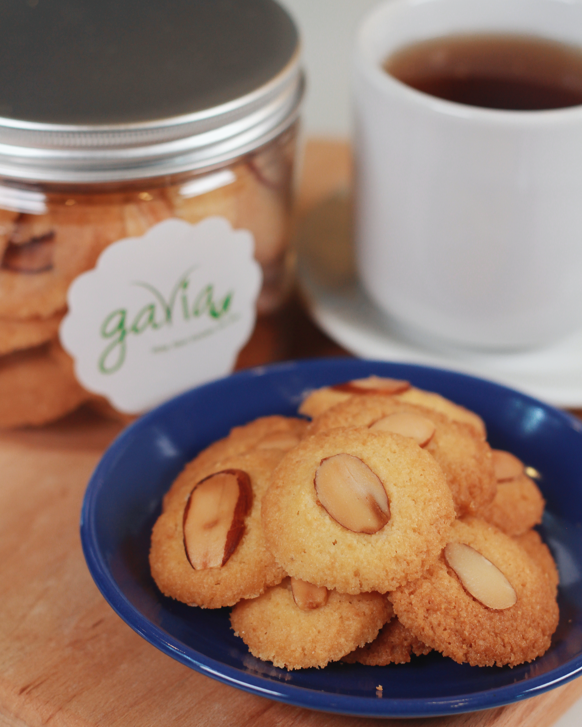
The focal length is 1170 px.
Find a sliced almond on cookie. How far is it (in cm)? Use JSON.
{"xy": [216, 517], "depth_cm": 24.1}
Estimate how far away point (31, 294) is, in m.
0.28
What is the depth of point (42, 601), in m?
0.26
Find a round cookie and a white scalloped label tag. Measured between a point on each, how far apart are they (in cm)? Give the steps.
Round cookie: pixel (342, 545), depth ≈ 22.6 cm
White scalloped label tag: pixel (163, 312), depth ≈ 28.8 cm
Gap in the image plane ≈ 6.3 cm
Depth gap = 28.8 − 22.6 = 6.2 cm
Distance = √(gap in the image plane² + depth gap²) = √(6.3² + 6.2²) = 8.8 cm
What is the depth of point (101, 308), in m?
0.28
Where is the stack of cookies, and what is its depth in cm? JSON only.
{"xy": [362, 533], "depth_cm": 22.7}
